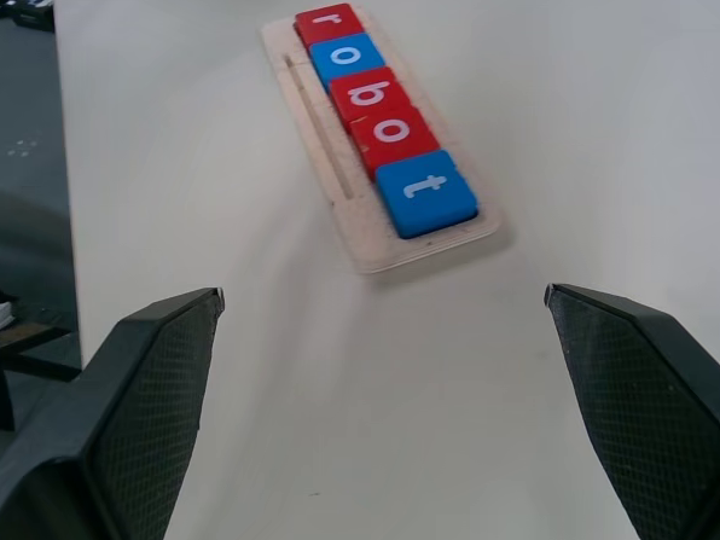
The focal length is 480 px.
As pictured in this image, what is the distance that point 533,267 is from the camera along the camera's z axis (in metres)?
0.168

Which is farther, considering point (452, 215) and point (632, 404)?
point (452, 215)

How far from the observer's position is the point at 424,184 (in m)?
0.184

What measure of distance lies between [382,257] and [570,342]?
89 mm

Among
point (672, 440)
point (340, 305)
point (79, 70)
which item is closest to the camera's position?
point (672, 440)

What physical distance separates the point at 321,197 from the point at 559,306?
4.57 inches

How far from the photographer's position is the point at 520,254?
0.171 m

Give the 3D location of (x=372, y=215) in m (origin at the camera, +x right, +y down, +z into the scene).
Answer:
(0.005, -0.021, 0.184)

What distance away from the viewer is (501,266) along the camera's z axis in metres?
0.170

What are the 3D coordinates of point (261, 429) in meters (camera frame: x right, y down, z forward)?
(-0.029, 0.048, 0.143)

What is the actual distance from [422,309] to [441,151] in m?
0.069

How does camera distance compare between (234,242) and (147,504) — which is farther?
(234,242)

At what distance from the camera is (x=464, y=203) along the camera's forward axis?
17.8 centimetres

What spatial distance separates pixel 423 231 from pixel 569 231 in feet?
0.176

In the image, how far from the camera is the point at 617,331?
3.03 inches

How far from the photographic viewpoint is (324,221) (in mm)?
187

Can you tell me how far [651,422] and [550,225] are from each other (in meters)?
0.117

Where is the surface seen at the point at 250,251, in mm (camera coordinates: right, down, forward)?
(-42, -7, 182)

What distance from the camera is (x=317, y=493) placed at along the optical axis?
0.130 meters

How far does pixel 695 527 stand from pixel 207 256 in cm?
16.3

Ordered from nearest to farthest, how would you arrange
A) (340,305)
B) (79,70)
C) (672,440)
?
1. (672,440)
2. (340,305)
3. (79,70)

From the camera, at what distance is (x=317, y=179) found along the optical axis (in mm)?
199

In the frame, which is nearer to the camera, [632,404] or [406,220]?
[632,404]
